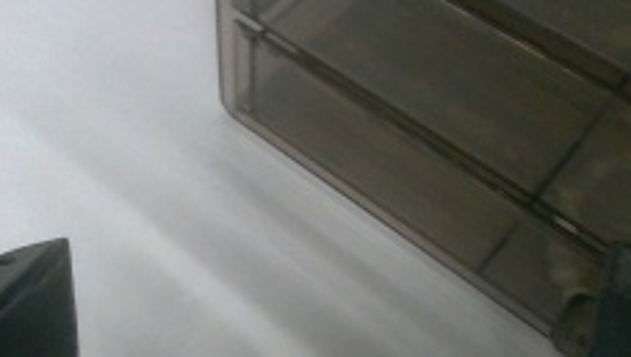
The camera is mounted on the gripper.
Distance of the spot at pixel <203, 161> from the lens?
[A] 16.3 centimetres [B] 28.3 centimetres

A

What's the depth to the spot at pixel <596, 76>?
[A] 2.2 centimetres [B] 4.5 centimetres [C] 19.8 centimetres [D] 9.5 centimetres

D

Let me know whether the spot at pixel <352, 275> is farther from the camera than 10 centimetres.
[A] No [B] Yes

B

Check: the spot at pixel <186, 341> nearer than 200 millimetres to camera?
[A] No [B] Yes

B

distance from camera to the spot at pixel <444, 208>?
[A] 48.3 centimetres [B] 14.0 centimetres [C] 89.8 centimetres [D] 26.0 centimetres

B

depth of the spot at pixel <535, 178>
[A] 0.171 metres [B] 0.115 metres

B

